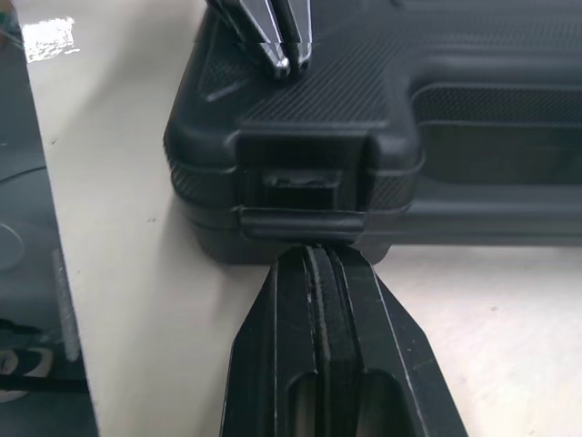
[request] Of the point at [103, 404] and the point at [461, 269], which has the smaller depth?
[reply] It looks like the point at [103, 404] is nearer.
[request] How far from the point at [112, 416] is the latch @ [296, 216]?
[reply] I get 7.6 cm.
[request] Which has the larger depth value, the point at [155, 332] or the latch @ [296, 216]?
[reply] It would be the point at [155, 332].
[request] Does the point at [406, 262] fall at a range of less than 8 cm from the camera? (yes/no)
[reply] No.
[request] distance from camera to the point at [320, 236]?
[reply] Looks like 8.9 cm.
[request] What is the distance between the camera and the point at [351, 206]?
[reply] The point at [351, 206] sits about 9.0 cm away.
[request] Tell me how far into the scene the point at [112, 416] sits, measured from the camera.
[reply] That's 9.9 cm.
